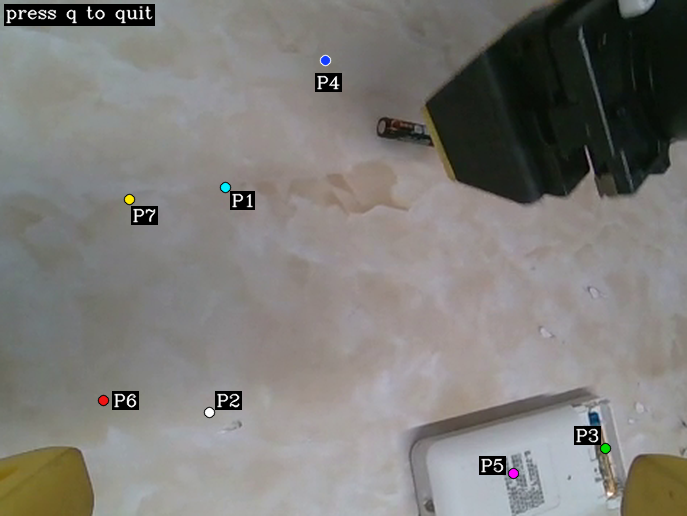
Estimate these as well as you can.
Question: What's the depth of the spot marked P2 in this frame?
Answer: 21.9 cm, roughly.

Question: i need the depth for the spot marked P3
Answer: The depth is 28.8 cm.

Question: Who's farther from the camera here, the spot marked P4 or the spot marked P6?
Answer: I think the spot marked P4.

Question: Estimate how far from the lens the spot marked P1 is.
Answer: Maybe 24.6 cm.

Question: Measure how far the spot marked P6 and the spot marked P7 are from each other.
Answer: I get 7.8 cm.

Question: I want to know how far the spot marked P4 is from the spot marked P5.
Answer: approx 21.8 cm

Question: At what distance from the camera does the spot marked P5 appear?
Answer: It's 25.5 cm away.

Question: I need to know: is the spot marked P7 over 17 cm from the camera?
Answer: Yes

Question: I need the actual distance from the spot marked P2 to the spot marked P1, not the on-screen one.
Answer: 9.4 cm or so.

